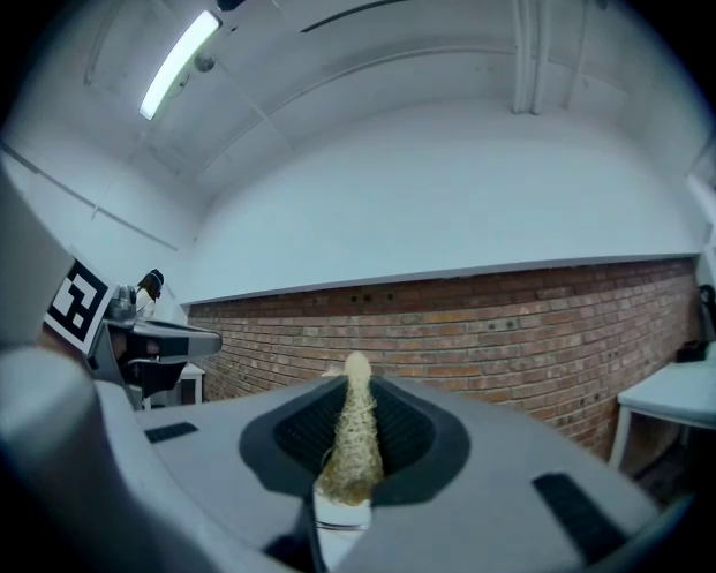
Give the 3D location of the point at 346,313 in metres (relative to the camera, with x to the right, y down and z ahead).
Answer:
(-0.060, 0.138, 0.893)

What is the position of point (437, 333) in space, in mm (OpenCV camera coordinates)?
(347, 206, 705)

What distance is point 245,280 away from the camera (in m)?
1.085

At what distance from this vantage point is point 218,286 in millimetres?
1225

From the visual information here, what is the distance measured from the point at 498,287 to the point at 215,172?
10.331 feet

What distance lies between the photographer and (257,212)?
51.58 inches

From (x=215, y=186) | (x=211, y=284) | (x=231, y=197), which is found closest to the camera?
(x=211, y=284)

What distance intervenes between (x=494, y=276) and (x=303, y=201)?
3.974 ft

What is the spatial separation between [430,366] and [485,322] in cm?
30.6

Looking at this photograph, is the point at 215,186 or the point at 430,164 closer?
the point at 430,164

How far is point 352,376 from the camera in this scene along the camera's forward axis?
11.2 centimetres

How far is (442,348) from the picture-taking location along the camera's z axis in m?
0.678

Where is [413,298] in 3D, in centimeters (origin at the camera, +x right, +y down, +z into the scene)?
(26.0, 5.4, 79.4)

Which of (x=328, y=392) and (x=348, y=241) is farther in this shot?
(x=348, y=241)

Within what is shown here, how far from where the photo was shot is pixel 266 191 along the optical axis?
137.6 centimetres

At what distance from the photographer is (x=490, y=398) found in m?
0.536

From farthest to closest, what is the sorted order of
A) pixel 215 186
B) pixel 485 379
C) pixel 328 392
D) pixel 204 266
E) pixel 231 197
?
pixel 215 186, pixel 231 197, pixel 204 266, pixel 485 379, pixel 328 392

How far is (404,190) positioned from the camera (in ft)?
2.725

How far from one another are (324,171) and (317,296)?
0.923m

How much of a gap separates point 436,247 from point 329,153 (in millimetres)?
1192

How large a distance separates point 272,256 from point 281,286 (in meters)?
0.249

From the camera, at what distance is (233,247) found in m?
1.306

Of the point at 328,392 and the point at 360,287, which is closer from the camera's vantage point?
the point at 328,392
